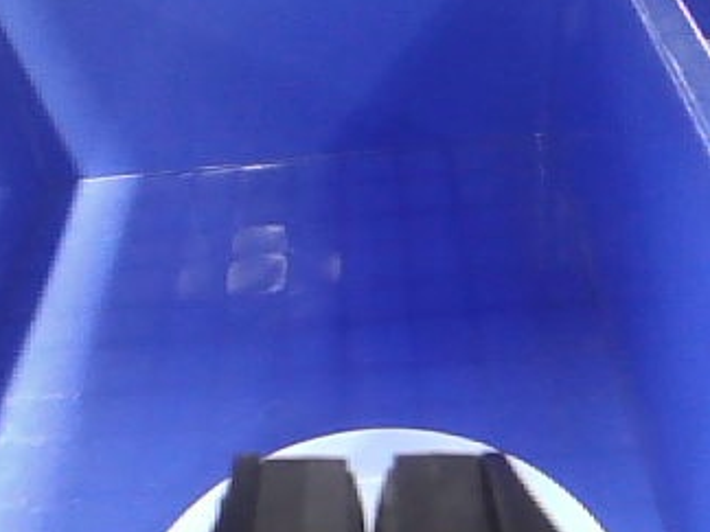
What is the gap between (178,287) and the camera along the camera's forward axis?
564 millimetres

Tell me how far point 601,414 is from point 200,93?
0.30 meters

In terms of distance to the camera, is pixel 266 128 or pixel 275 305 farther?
pixel 266 128

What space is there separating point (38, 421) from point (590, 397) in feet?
0.81

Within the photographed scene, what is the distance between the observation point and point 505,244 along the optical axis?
0.56m

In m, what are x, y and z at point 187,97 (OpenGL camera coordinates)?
(-0.096, 0.097, -0.619)

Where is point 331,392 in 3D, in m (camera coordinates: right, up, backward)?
(-0.010, -0.057, -0.488)

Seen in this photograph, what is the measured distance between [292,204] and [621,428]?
0.24m

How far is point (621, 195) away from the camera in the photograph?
18.00 inches

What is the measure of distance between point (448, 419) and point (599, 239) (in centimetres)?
11.6

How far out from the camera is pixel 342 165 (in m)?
0.63

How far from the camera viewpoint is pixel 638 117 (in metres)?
0.41

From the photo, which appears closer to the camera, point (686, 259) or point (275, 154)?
point (686, 259)

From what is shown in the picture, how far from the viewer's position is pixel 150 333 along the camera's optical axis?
535 millimetres

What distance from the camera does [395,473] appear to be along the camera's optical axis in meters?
0.10

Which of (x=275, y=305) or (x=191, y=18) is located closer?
(x=275, y=305)

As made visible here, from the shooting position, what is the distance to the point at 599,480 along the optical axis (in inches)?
16.99

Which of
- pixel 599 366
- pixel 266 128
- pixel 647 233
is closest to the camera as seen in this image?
pixel 647 233

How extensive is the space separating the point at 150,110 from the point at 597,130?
0.26m

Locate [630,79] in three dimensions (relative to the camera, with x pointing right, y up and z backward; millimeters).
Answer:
(107, 73, -422)

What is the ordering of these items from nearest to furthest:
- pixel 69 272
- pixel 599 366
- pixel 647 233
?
pixel 647 233 → pixel 599 366 → pixel 69 272

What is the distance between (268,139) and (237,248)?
8.2 cm

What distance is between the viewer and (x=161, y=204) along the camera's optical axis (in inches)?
24.65
